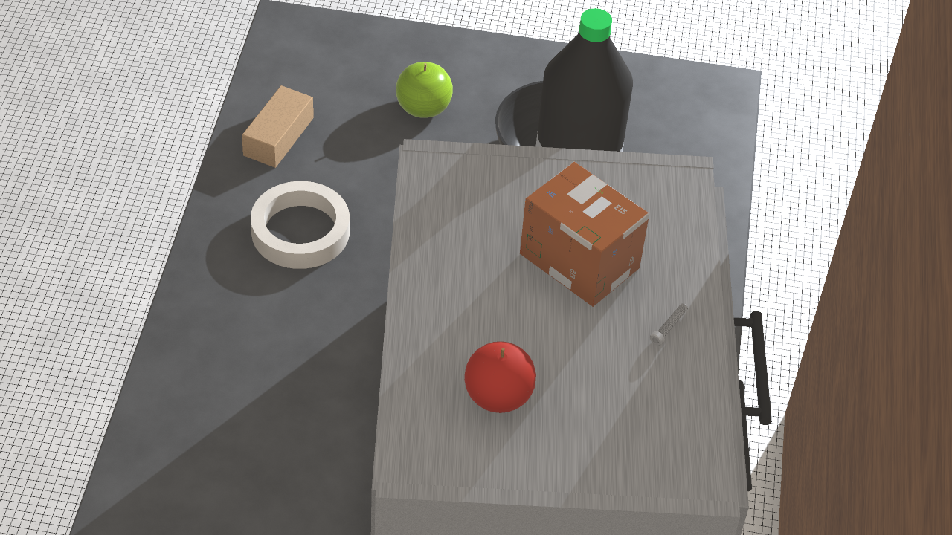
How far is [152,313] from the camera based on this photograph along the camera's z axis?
1.87m

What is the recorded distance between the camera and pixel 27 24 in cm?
311.3

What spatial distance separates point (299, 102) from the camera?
2.03 m

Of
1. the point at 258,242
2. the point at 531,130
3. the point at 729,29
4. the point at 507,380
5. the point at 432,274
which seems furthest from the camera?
the point at 729,29

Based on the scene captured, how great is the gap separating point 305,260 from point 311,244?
0.060ft

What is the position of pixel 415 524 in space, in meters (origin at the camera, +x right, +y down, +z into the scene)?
(-0.050, 0.211, 1.497)

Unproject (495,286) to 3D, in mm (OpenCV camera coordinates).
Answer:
(17, 17, 1621)

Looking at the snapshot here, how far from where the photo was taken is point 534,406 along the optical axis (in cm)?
153.7

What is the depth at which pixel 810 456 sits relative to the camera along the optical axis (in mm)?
2313

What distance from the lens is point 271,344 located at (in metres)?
1.85

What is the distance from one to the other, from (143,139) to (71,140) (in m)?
0.11

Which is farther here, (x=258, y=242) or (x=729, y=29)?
(x=729, y=29)

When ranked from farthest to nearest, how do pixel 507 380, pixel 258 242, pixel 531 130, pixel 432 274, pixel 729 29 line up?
1. pixel 729 29
2. pixel 531 130
3. pixel 258 242
4. pixel 432 274
5. pixel 507 380

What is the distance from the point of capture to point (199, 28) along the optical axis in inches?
123.20

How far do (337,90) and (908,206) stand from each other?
0.66m

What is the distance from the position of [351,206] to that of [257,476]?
36.1cm

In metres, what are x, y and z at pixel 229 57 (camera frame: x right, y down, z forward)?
(-0.416, -0.355, 3.086)

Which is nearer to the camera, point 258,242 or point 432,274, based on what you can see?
point 432,274

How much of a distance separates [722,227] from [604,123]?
166 mm

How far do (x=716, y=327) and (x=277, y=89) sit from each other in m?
0.67

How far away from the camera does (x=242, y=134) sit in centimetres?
199.5

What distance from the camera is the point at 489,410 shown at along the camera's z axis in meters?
1.51
